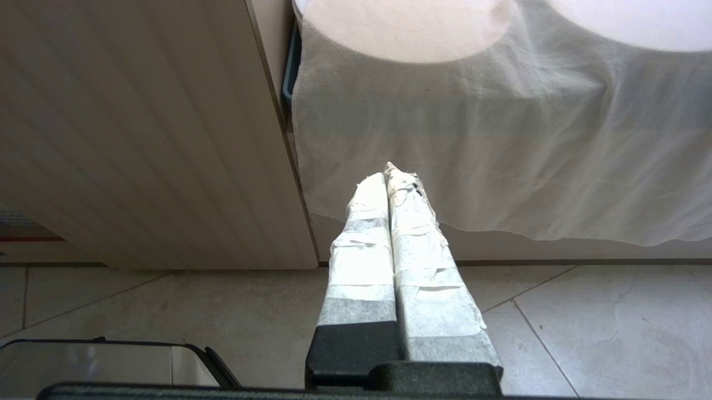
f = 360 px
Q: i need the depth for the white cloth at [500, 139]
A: Approx. 381mm
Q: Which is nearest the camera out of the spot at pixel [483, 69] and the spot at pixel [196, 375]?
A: The spot at pixel [483, 69]
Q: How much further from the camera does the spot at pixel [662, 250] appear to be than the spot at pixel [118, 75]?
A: Approx. 336mm
